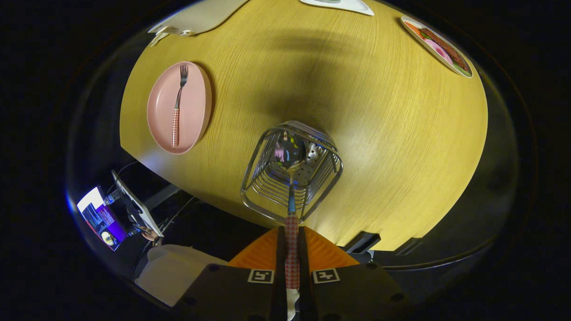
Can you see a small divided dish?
nope

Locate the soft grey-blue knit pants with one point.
I don't see the soft grey-blue knit pants anywhere in the frame.

Where in the image do you see a pink plate, and how far from the camera (in m)?
195,111, 0.232 metres

i need the depth for the round wooden table at 388,149
[m] Reply in plain English.
The estimated depth of the round wooden table at 388,149 from the camera is 0.186 metres.

